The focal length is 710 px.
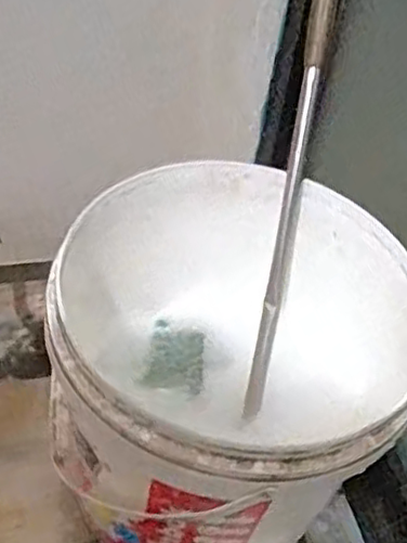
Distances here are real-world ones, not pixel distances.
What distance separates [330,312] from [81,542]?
33.8 centimetres

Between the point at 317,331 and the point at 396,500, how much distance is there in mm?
194

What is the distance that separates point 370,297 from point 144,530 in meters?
0.299

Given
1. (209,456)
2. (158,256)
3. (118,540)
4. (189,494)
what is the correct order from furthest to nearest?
(158,256) → (118,540) → (189,494) → (209,456)

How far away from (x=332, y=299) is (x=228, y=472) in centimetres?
28.4

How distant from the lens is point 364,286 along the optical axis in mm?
684

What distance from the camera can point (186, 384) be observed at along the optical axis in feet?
2.410

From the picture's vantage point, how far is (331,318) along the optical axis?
0.721m

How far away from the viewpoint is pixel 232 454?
1.545ft

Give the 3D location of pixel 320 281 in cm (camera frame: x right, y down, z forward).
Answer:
(11.8, 1.1, 71.8)

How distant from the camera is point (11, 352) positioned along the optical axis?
4.381 ft

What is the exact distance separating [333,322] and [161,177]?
22.9cm

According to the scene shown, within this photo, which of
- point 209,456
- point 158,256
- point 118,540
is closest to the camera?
point 209,456

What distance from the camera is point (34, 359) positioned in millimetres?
1370

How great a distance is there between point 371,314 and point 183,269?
0.198 metres

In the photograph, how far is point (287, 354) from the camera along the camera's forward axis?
2.498 ft

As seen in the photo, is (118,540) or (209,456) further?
(118,540)

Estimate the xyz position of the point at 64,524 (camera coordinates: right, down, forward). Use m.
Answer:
(-0.141, 0.257, 0.711)

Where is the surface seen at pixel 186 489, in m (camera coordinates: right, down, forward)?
(-0.013, 0.166, 0.535)

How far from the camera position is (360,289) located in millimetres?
688

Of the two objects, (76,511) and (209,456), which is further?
(76,511)

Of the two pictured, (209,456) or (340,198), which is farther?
(340,198)

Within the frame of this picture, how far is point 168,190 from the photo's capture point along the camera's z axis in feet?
2.181
